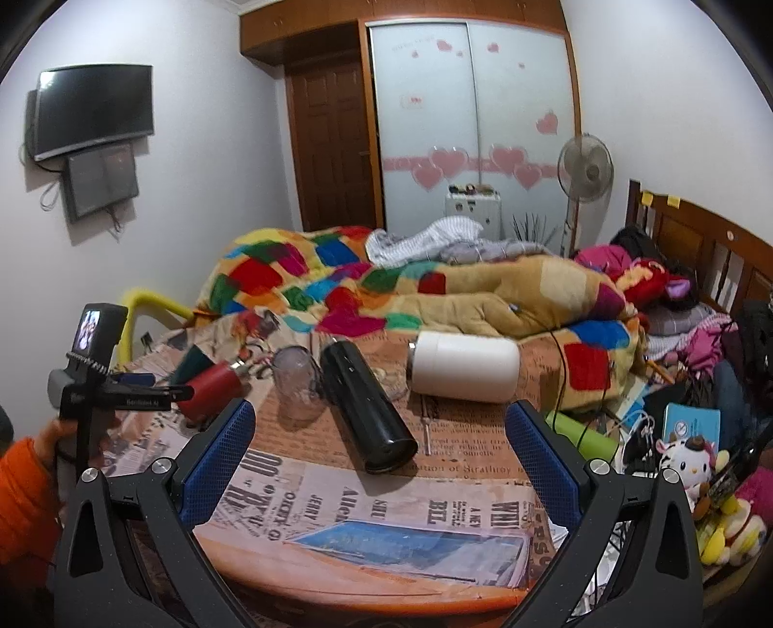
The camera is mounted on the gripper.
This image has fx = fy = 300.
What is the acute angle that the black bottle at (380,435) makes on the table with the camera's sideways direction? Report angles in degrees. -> 64°
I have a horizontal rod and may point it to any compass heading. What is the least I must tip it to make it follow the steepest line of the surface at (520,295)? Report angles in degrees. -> 58°
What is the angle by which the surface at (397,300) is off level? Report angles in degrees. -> 6°
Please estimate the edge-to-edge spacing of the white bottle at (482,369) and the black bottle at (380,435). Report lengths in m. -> 0.038 meters
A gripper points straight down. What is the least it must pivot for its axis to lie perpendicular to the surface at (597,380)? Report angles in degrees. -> 33°
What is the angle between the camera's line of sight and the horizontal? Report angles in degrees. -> 32°
